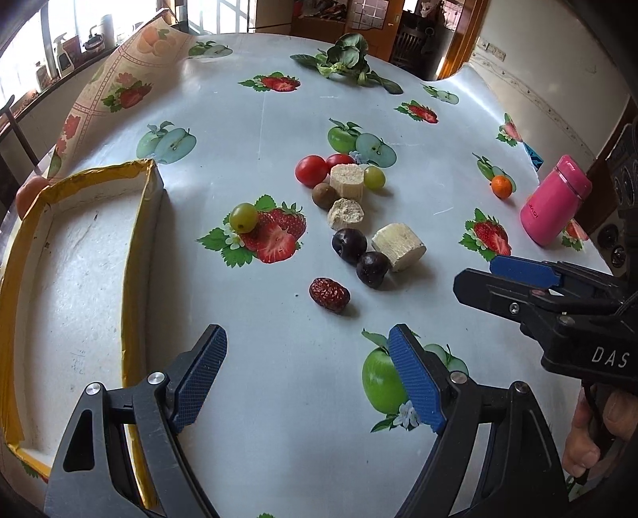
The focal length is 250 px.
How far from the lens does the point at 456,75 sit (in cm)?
38.2

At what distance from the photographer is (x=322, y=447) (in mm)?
124

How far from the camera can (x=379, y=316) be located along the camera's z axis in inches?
7.01

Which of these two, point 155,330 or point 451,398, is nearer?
point 451,398

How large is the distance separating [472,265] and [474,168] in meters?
0.20

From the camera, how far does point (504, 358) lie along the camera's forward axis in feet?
0.52

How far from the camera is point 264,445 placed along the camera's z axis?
12.3 centimetres

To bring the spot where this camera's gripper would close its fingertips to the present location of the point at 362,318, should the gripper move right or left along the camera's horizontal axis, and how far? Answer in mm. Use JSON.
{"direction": "right", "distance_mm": 41}

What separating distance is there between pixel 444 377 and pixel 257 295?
14.0 cm

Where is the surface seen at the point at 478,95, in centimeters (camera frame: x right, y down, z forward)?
(39.1, -37.9, 35.9)

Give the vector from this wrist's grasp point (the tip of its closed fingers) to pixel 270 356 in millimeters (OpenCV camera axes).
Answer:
(-25, 30, 27)

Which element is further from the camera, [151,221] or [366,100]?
[366,100]

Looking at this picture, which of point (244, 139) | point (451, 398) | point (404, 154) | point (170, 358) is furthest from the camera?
point (404, 154)

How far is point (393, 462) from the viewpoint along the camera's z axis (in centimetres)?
11.6

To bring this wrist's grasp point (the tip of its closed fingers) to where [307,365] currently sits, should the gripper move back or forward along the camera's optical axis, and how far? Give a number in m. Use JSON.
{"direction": "forward", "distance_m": 0.025}

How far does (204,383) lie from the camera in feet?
0.28

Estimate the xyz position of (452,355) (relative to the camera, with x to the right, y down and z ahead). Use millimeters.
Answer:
(117, 75, 161)

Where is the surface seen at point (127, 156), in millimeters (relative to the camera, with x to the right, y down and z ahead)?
(-237, -139, 239)

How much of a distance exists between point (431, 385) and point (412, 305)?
0.12 m

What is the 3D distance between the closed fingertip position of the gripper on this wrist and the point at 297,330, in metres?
0.04

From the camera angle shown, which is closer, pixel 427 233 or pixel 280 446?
pixel 280 446

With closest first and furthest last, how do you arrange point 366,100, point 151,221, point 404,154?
point 151,221 → point 404,154 → point 366,100

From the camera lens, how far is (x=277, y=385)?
0.15 m

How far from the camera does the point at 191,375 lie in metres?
0.07

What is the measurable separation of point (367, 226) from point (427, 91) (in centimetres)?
44.5

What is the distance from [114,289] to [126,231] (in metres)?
0.06

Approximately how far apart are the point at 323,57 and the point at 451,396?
543 mm
